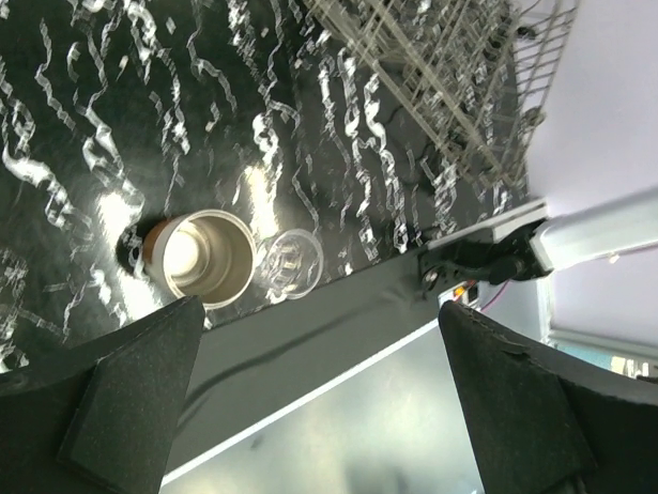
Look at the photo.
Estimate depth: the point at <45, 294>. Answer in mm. 333
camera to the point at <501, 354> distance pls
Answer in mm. 101
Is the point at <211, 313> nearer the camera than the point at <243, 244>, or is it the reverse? point at <243, 244>
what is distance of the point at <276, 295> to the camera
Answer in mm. 470
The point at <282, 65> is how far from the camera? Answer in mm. 461
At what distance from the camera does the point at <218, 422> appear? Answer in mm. 430
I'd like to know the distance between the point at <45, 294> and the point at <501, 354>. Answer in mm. 358
